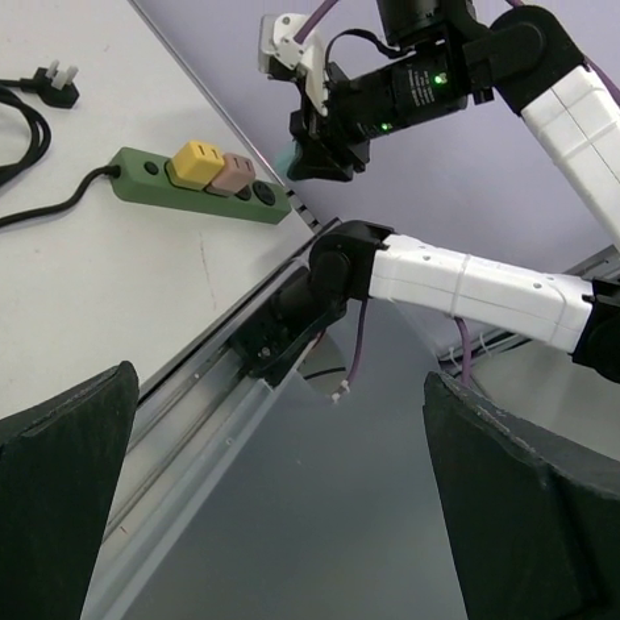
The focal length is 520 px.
### Imagine wiping the image blank with a sideways stroke beginning at the left border. Does the green power strip vanish ahead of the centre point?
Yes.

### For someone looking through this camera's viewfinder, is the green power strip on their left or right?
Left.

